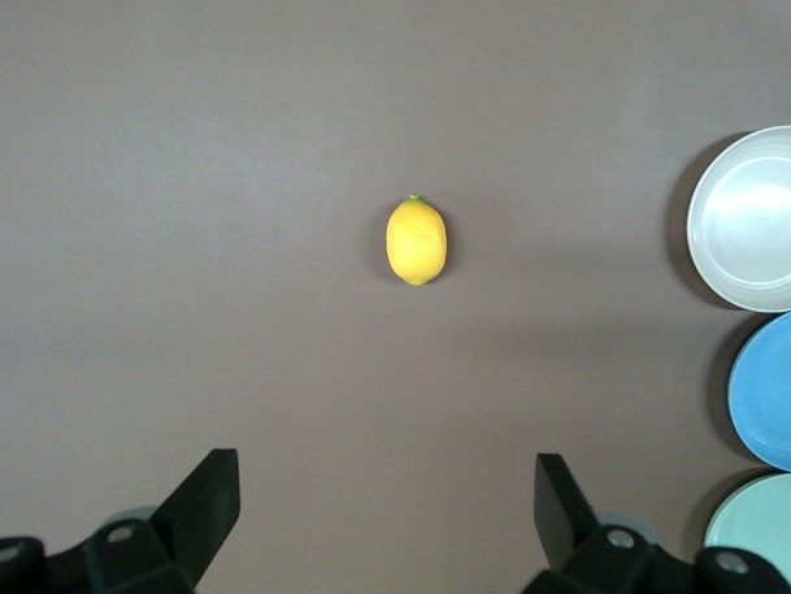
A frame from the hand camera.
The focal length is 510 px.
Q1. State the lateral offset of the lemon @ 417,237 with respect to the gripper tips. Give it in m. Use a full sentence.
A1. For the fingers to line up with the lemon @ 417,237, the hand should shift 0.007 metres right.

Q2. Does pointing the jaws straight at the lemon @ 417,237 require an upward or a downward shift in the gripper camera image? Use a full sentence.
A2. To line up on the lemon @ 417,237, the camera view shows the gripper should go up.

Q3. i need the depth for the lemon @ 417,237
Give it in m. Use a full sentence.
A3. The distance between the lens and the lemon @ 417,237 is 0.502 metres.

